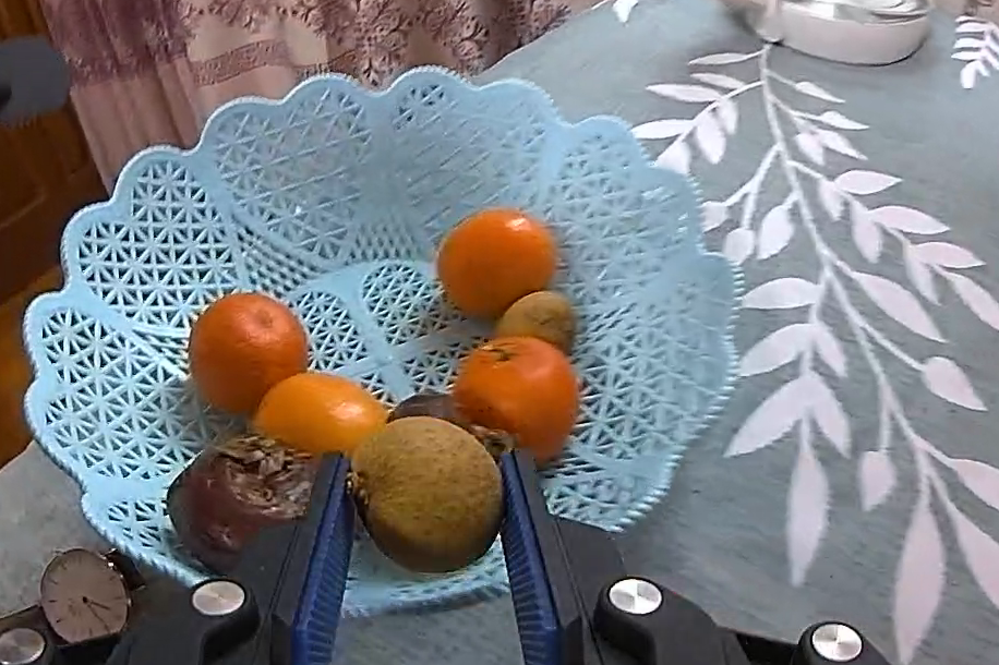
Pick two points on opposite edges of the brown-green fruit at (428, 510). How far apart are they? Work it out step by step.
Physical size: about 2.7 cm
Edges: (418, 418), (436, 572)
Size in the image = sqrt((436 - 418)^2 + (572 - 418)^2) = 155 px
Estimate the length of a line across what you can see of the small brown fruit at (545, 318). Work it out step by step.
Physical size: about 2.3 cm
Edges: (506, 310), (576, 325)
Size in the image = sqrt((576 - 506)^2 + (325 - 310)^2) = 72 px
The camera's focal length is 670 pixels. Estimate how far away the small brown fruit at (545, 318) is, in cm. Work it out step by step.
Depth = focal length * physical size / size in the image = 670 * 2.3 / 72 = 21.4 cm
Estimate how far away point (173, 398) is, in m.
0.210
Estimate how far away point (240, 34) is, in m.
1.136
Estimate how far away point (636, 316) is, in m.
0.213
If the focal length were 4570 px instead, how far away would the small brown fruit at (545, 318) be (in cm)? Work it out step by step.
Depth = focal length * physical size / size in the image = 4570 * 2.3 / 72 = 146.0 cm
